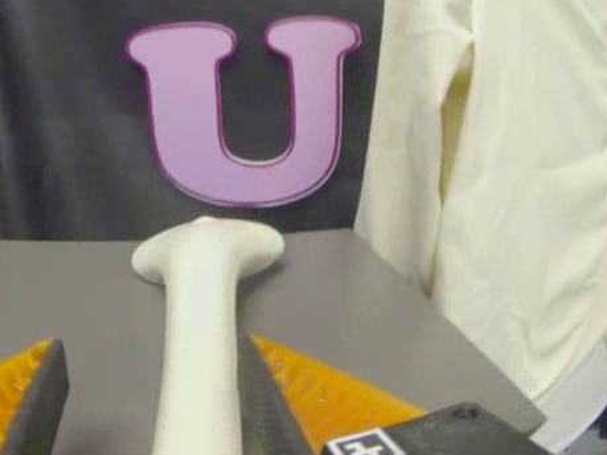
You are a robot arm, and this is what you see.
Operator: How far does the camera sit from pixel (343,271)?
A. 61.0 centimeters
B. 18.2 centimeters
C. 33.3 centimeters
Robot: C. 33.3 centimeters
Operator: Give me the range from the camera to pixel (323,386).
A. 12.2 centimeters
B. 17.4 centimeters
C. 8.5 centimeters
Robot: A. 12.2 centimeters
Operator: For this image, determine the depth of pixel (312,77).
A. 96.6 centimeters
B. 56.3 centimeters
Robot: B. 56.3 centimeters
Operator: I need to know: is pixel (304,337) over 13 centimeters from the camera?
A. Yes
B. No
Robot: A. Yes
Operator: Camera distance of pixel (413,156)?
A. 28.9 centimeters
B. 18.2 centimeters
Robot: A. 28.9 centimeters
